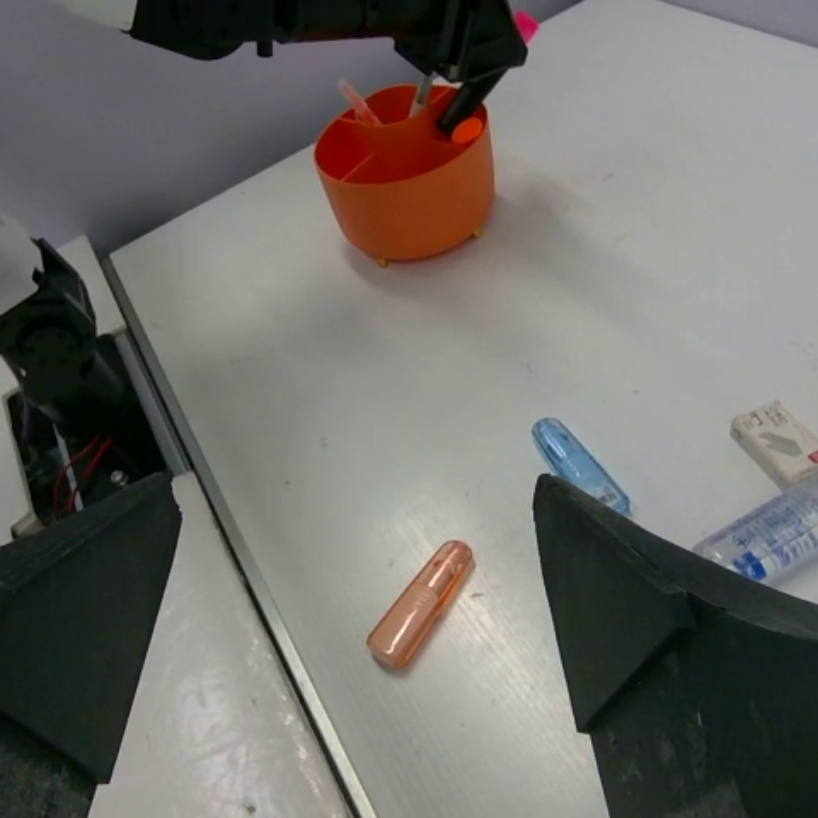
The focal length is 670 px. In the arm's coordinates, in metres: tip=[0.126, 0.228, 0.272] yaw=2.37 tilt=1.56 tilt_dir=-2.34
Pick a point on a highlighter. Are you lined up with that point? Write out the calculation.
Highlighter: at (396, 639)
Spot straight below the gripper: (499, 753)
Error right in the picture: about -0.051 m
Error up in the picture: about 0.058 m
Picture right, in the arm's axes = (cos(yaw), sin(yaw)) = (cos(2.37), sin(2.37)) = (-0.717, 0.697)
Picture up, in the arm's axes = (-sin(yaw), cos(yaw)) = (-0.697, -0.717)
Move = error right * picture right + error up * picture up = -0.051 * (-0.717, 0.697) + 0.058 * (-0.697, -0.717) = (-0.004, -0.077) m
Target = tip + move = (0.126, 0.228) + (-0.004, -0.077) = (0.122, 0.151) m
Distance to move = sqrt((-0.004)^2 + (-0.077)^2) = 0.077 m
Lined up (within 0.02 m)? 0.077 >= 0.02, so no
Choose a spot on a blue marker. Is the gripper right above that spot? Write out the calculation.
Blue marker: at (571, 460)
Spot straight below the gripper: (499, 753)
Error right in the picture: about 0.064 m
Error up in the picture: about 0.161 m
Picture right, in the arm's axes = (cos(yaw), sin(yaw)) = (cos(2.37), sin(2.37)) = (-0.717, 0.697)
Picture up, in the arm's axes = (-sin(yaw), cos(yaw)) = (-0.697, -0.717)
Move = error right * picture right + error up * picture up = 0.064 * (-0.717, 0.697) + 0.161 * (-0.697, -0.717) = (-0.158, -0.071) m
Target = tip + move = (0.126, 0.228) + (-0.158, -0.071) = (-0.032, 0.157) m
Distance to move = sqrt((-0.158)^2 + (-0.071)^2) = 0.173 m
Lined up (within 0.02 m)? 0.173 >= 0.02, so no
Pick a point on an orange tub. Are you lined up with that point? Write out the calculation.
Orange tub: at (408, 191)
Spot straight below the gripper: (499, 753)
Error right in the picture: about -0.020 m
Error up in the picture: about 0.376 m
Picture right, in the arm's axes = (cos(yaw), sin(yaw)) = (cos(2.37), sin(2.37)) = (-0.717, 0.697)
Picture up, in the arm's axes = (-sin(yaw), cos(yaw)) = (-0.697, -0.717)
Move = error right * picture right + error up * picture up = -0.020 * (-0.717, 0.697) + 0.376 * (-0.697, -0.717) = (-0.248, -0.284) m
Target = tip + move = (0.126, 0.228) + (-0.248, -0.284) = (-0.122, -0.056) m
Distance to move = sqrt((-0.248)^2 + (-0.284)^2) = 0.377 m
Lined up (within 0.02 m)? 0.377 >= 0.02, so no
